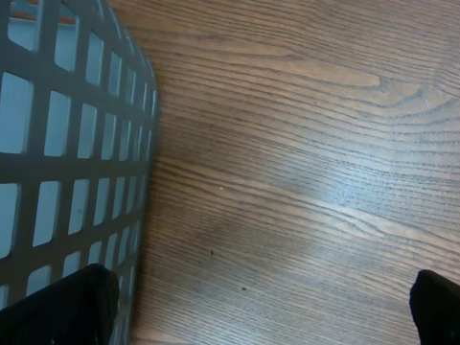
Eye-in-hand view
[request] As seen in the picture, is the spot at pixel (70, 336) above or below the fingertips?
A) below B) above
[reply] A) below
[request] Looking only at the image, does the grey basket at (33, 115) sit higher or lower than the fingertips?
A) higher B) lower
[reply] A) higher
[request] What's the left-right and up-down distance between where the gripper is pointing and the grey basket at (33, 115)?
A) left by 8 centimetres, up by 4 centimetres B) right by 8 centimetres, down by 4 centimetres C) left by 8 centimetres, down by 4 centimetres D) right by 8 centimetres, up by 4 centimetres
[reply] A) left by 8 centimetres, up by 4 centimetres
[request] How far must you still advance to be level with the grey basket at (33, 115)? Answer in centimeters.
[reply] 4 centimetres
